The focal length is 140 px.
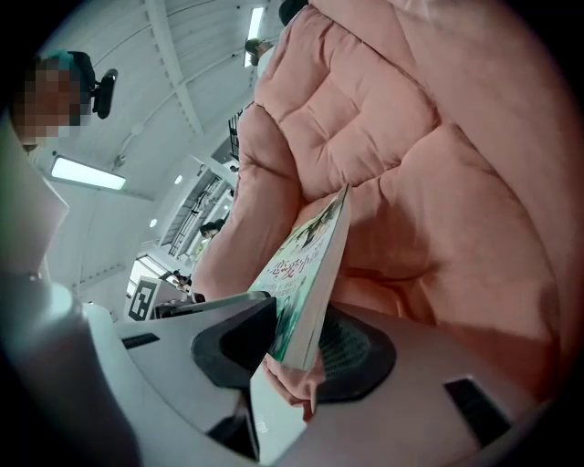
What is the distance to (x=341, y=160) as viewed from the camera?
0.909 feet

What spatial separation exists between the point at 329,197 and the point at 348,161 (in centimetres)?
8.9

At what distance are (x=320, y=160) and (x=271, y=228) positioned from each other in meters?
0.21

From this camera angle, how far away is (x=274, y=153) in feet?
1.27

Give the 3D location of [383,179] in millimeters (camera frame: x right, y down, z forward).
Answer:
(165, -95, 214)

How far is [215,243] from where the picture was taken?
29.7cm

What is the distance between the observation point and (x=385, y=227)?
0.21m

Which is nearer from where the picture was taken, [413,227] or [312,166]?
[413,227]

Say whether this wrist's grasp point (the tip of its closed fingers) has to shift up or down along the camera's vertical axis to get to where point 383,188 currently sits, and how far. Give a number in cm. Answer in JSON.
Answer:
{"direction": "up", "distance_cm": 12.8}

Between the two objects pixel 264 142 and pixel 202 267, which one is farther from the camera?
pixel 264 142

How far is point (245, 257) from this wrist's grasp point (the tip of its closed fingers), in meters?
0.20

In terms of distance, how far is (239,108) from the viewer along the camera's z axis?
109.19 inches

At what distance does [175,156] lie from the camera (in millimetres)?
2342

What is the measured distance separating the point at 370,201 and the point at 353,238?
76 mm

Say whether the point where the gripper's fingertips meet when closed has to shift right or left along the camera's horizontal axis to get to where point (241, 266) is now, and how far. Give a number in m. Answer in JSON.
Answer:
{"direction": "left", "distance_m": 0.105}

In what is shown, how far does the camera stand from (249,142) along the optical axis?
1.314 feet

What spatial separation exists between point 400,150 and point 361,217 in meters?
0.14

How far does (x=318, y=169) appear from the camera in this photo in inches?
12.82

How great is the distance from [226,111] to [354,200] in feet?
14.06

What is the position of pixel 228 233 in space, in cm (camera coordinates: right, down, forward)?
(-15.1, 0.7, 30.2)

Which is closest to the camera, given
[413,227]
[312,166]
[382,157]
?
[413,227]

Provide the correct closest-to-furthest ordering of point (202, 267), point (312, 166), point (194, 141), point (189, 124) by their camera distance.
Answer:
1. point (202, 267)
2. point (312, 166)
3. point (189, 124)
4. point (194, 141)

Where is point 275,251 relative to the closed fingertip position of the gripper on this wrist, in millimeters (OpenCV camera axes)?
(-35, -6, 208)

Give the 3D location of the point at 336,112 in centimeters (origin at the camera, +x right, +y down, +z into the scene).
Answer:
(10.0, -27.5, 25.0)

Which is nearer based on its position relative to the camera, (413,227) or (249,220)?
(413,227)

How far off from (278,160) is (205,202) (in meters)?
2.56

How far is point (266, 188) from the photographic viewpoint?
358 mm
